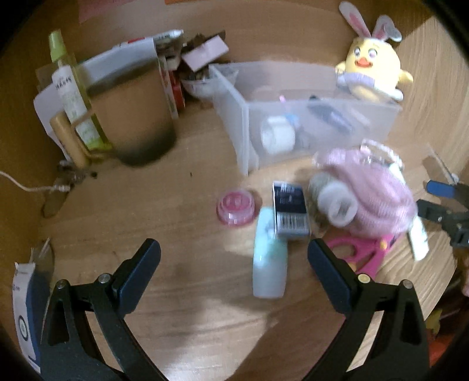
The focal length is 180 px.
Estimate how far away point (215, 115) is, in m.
0.27
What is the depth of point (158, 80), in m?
0.15
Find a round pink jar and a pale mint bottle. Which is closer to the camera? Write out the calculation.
Round pink jar: at (236, 206), depth ≈ 14.9 cm
Pale mint bottle: at (270, 258), depth ≈ 11.6 cm
Comparison: 11.6 < 14.9
Closer: pale mint bottle
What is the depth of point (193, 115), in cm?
27.4
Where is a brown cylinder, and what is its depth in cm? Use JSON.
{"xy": [132, 117], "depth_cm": 15.2}
